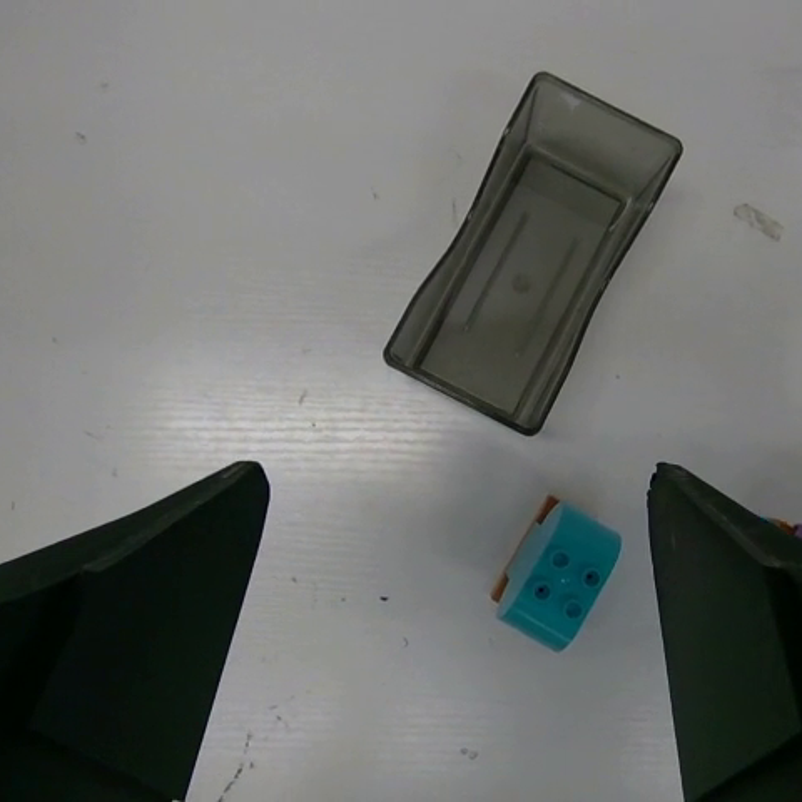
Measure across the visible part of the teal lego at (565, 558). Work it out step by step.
Actual size ≈ 5.9 cm
Edge pixels: (525, 631), (588, 518)
Apparent size = sqrt((588 - 525)^2 + (631 - 518)^2) = 129 px
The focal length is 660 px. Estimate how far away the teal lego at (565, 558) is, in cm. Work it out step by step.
Depth = focal length * actual size / apparent size = 660 * 5.9 / 129 = 30.2 cm
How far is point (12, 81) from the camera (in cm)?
36.9
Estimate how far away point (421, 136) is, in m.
0.373
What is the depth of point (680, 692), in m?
0.112
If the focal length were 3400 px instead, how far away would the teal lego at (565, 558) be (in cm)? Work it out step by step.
Depth = focal length * actual size / apparent size = 3400 * 5.9 / 129 = 155.5 cm
